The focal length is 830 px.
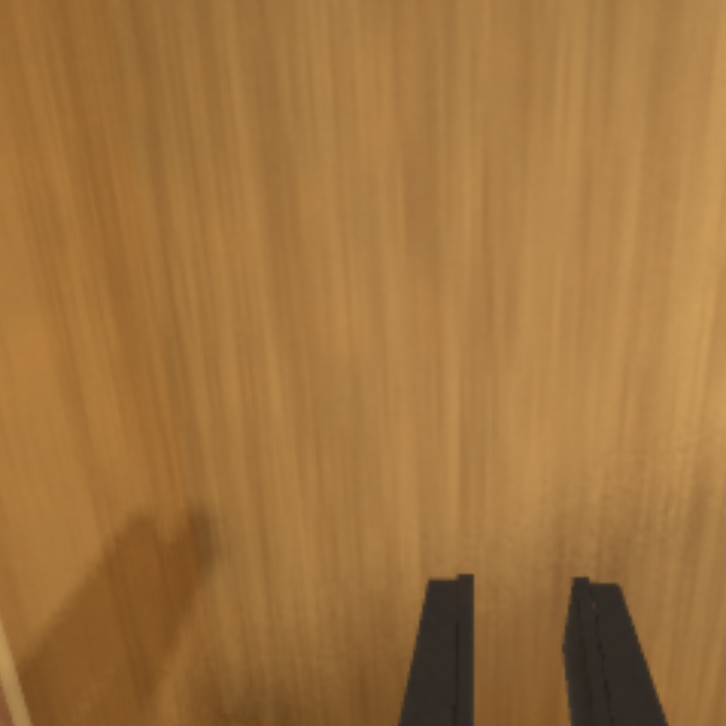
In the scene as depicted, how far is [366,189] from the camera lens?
23.3cm

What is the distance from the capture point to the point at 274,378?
0.849ft

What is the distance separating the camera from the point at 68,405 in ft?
0.748

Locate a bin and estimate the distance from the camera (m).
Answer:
(609, 274), 0.216 m

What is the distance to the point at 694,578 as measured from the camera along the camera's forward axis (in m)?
0.229

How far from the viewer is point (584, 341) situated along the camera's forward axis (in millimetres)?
222

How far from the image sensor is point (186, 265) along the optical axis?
0.847 feet

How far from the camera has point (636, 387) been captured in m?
0.221
